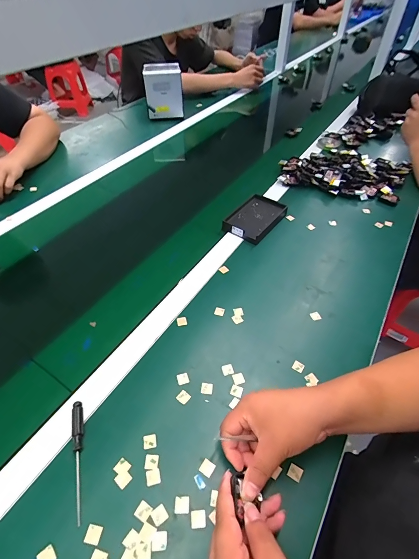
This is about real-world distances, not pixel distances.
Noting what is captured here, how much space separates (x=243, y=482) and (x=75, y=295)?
113.2cm

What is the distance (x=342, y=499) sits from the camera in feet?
1.274

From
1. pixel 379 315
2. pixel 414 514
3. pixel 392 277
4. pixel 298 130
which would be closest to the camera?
pixel 414 514

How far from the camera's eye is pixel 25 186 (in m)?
0.810

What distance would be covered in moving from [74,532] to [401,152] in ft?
4.189

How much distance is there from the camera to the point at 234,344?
1.603 feet

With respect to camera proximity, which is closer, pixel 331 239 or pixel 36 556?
pixel 36 556

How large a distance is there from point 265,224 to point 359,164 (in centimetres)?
34.9

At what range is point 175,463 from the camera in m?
0.377

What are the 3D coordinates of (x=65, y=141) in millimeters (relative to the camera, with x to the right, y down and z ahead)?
(-474, -454, 1017)

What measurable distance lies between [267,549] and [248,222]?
54.4 cm

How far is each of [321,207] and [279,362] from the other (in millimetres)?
438

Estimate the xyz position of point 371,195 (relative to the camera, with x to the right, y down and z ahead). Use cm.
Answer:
(41.5, -21.6, 79.0)

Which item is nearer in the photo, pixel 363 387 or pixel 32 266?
pixel 363 387

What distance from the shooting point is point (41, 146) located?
34.90 inches

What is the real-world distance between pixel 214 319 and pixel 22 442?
1.028ft

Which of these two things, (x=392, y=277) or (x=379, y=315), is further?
(x=392, y=277)

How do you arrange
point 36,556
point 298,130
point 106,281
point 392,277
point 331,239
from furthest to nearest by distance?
point 106,281
point 298,130
point 331,239
point 392,277
point 36,556

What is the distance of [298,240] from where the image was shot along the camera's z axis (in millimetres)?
658

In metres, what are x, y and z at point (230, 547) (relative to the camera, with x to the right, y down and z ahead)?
(0.019, 0.235, 0.270)

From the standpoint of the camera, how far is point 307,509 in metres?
0.341

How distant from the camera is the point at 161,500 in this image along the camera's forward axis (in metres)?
0.351

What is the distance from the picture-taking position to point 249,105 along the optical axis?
1485mm
